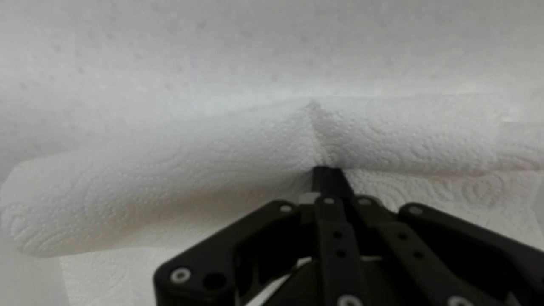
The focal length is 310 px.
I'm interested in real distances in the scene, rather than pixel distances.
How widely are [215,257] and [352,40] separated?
10.7 cm

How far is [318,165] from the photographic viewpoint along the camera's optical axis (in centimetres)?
16.0

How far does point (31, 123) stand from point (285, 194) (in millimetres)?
135

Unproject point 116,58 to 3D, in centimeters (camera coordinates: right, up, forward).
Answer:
(-7.2, 4.5, 14.4)

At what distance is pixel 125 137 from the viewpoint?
15.7 cm

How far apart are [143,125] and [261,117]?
61mm

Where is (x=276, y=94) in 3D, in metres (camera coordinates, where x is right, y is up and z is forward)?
(0.001, 0.029, 0.150)

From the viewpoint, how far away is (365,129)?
14.6cm

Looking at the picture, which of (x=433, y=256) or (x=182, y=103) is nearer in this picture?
(x=433, y=256)

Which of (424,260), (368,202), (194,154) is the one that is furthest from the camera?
(194,154)

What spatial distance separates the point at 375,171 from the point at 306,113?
0.05m

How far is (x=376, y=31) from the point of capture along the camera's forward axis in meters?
0.14

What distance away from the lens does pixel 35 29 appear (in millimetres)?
139

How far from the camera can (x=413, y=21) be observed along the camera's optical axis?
0.443ft

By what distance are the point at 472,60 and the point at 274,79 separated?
0.297ft

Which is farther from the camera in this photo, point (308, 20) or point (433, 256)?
point (308, 20)

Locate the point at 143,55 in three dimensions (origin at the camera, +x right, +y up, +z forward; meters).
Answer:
(-0.060, 0.045, 0.143)

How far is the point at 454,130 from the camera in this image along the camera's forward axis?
0.477ft

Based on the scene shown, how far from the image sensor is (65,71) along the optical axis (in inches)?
5.79

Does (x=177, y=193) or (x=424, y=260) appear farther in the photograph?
(x=177, y=193)

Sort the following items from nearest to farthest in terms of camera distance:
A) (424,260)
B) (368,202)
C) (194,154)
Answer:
(424,260), (368,202), (194,154)

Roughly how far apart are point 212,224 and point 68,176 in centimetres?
7.2

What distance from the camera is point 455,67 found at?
0.14 metres
